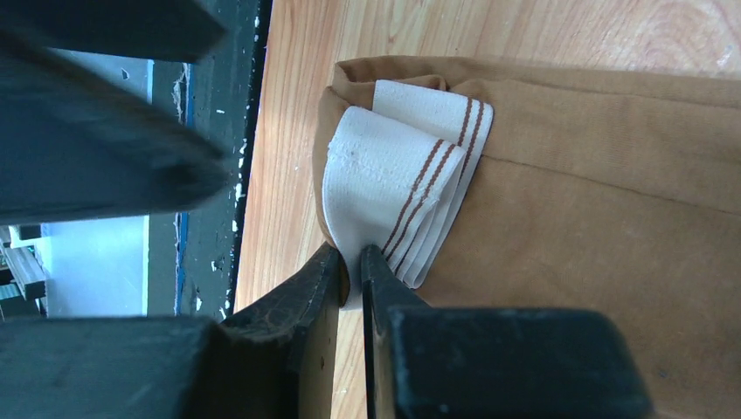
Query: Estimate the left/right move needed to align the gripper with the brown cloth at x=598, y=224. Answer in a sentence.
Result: Centering the tool tip on the brown cloth at x=598, y=224 calls for a sideways translation of 7.2 cm right.
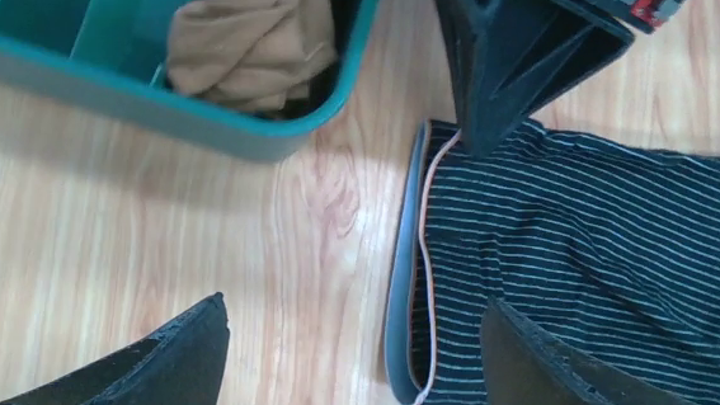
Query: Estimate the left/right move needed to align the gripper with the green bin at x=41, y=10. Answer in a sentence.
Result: Centering the tool tip on the green bin at x=41, y=10 calls for a sideways translation of 13.1 cm left.
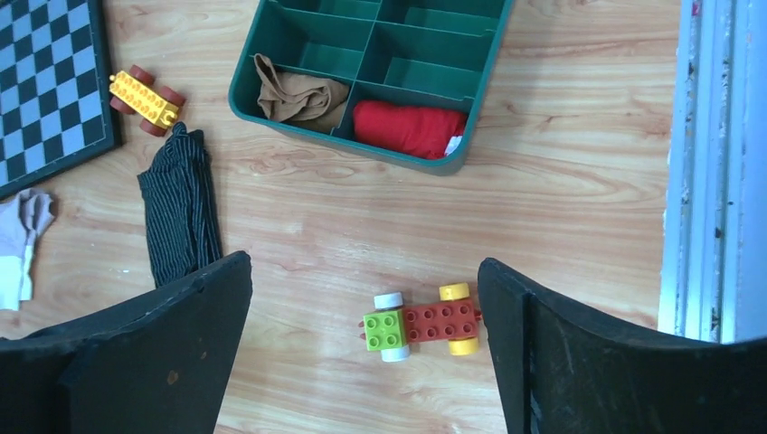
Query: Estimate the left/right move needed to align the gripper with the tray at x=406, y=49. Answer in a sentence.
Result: Centering the tool tip on the tray at x=406, y=49 calls for a sideways translation of 3.2 cm right.
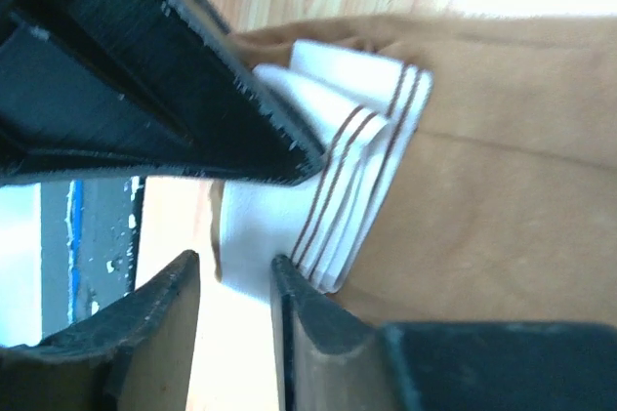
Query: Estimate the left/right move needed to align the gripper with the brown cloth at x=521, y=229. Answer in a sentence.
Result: Centering the tool tip on the brown cloth at x=521, y=229 calls for a sideways translation of 7.6 cm right.
